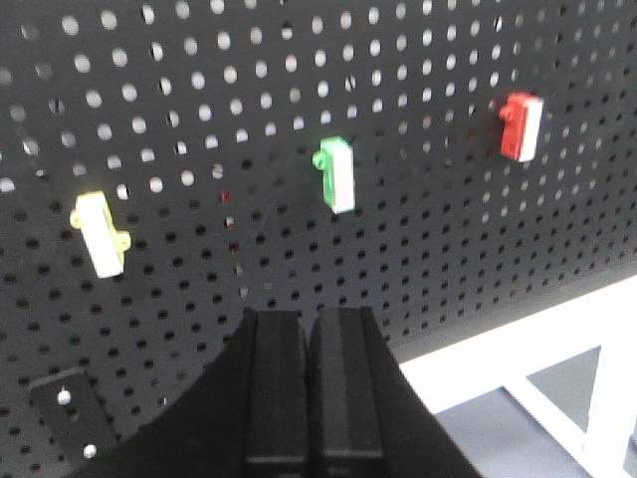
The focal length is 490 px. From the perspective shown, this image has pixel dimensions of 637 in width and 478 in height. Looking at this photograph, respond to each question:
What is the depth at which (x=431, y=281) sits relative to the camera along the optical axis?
351 mm

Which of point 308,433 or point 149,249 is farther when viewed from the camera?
point 149,249

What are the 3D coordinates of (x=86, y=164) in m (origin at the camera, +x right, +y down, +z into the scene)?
(-0.106, -0.026, 0.238)

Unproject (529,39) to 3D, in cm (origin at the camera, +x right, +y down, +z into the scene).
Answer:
(13.4, -10.9, 30.1)

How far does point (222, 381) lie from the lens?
0.081 meters

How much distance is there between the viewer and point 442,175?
0.317m

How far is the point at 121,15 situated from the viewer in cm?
21.9

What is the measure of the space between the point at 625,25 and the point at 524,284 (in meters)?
0.193

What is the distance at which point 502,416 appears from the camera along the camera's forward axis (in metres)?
1.305

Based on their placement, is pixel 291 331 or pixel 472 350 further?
pixel 472 350

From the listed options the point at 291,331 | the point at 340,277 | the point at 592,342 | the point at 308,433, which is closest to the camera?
the point at 308,433

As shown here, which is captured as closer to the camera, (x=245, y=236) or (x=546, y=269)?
(x=245, y=236)

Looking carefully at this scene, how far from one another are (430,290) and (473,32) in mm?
173

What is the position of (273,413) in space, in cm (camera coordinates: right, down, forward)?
(-0.5, 3.0, 7.7)

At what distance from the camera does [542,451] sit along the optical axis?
1229mm

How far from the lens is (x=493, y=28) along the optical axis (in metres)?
0.289

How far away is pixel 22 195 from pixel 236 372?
19.8 cm

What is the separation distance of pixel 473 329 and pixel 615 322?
0.132 m

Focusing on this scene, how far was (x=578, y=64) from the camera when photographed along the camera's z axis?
32.1cm

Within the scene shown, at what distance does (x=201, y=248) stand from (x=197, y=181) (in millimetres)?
40

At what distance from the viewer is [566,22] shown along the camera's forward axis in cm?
30.6

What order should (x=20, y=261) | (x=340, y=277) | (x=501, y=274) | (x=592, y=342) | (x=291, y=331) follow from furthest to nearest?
(x=592, y=342) > (x=501, y=274) > (x=340, y=277) > (x=20, y=261) > (x=291, y=331)

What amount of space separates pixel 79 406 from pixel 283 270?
0.142 meters
